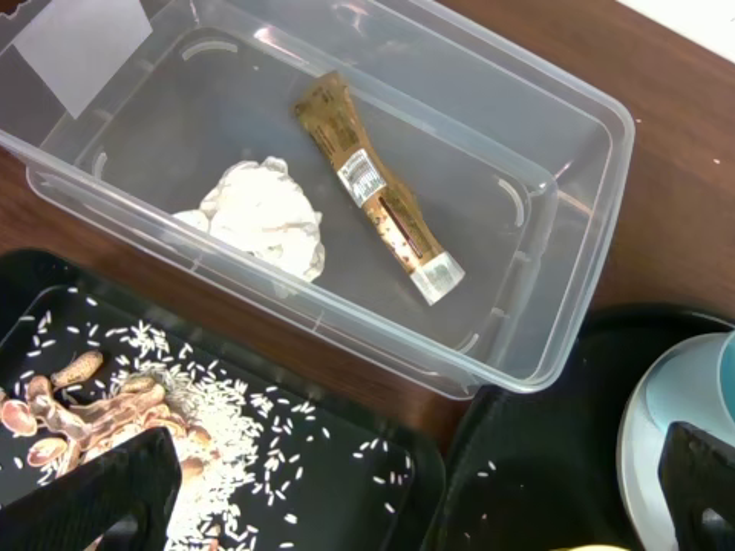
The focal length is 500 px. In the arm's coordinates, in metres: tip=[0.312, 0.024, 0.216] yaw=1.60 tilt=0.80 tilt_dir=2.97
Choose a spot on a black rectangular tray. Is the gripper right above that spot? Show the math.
Black rectangular tray: pixel (29, 283)
Going straight down, the gripper lands at: (345, 446)
Offset right in the image ≈ -0.186 m
Offset up in the image ≈ 0.084 m
Image right, in the arm's axes = (cos(yaw), sin(yaw)) = (cos(1.60), sin(1.60)) = (-0.029, 1.000)
Image up, in the arm's axes = (-sin(yaw), cos(yaw)) = (-1.000, -0.029)
Move = offset right × image right + offset up × image up = -0.186 × (-0.029, 1.000) + 0.084 × (-1.000, -0.029) = (-0.079, -0.188) m
New position = tip + move = (0.312, 0.024) + (-0.079, -0.188) = (0.233, -0.164) m
Length of the move = √((-0.079)² + (-0.188)²) = 0.204 m
Lined up (within 0.02 m)? 0.204 ≥ 0.02, so no
